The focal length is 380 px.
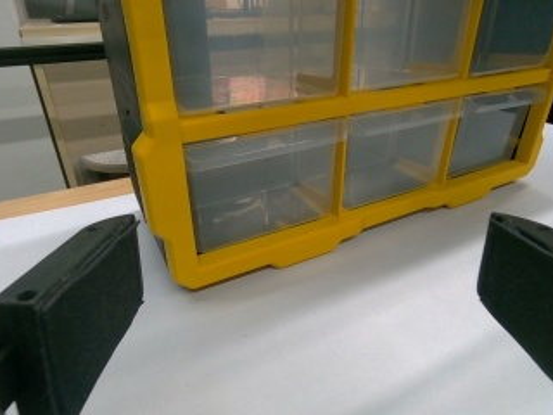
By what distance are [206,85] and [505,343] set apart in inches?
9.12

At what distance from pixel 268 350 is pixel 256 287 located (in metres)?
0.056

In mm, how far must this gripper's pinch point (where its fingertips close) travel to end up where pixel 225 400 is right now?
125

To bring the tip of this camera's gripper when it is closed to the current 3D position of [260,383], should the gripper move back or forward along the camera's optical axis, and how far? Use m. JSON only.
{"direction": "forward", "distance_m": 0.087}

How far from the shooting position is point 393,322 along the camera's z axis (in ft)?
0.782

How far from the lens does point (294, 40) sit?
0.748 feet

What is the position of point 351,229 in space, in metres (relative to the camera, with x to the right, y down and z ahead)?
(0.061, 0.018, 0.307)

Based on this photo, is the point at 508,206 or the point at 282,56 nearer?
the point at 282,56

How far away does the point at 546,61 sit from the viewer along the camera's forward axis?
35.7 cm

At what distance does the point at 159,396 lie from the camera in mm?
192

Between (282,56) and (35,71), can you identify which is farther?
(35,71)

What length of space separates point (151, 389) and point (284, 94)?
18.8cm

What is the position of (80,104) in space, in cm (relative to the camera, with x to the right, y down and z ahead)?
(-64.4, -33.8, 121.3)

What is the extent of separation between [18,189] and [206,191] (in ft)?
4.143

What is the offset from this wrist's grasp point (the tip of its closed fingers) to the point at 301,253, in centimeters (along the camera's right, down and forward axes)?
(1.2, 2.7, 17.4)

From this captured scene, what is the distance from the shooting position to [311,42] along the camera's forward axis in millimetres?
234

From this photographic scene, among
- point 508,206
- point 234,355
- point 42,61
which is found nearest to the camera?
point 234,355

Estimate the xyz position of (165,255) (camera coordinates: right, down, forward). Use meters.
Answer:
(-0.074, 0.032, 0.248)

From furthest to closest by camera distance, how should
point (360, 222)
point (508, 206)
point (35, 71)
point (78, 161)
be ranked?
point (78, 161)
point (35, 71)
point (508, 206)
point (360, 222)

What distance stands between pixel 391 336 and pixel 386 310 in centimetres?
2.1

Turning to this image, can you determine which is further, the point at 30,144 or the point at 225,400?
the point at 30,144

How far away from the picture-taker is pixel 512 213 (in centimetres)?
35.9

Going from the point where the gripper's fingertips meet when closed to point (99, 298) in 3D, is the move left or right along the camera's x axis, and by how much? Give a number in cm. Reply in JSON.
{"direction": "left", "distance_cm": 4.1}

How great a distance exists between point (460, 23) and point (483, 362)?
24.0 centimetres

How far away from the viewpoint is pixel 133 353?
0.707ft

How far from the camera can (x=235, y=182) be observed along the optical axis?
0.252 metres

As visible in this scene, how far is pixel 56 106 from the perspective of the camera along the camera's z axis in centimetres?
118.3
